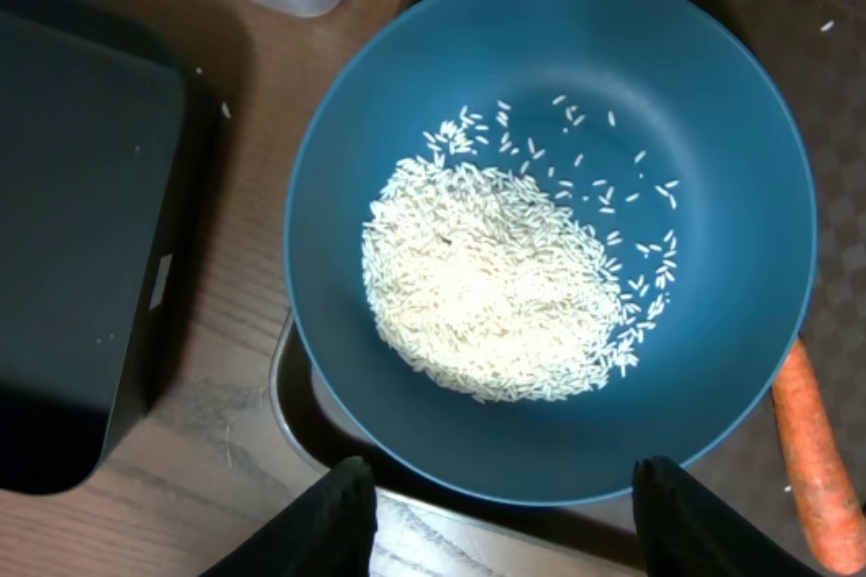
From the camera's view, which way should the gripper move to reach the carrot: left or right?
Right.

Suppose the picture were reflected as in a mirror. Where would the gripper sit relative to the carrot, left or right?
Right.

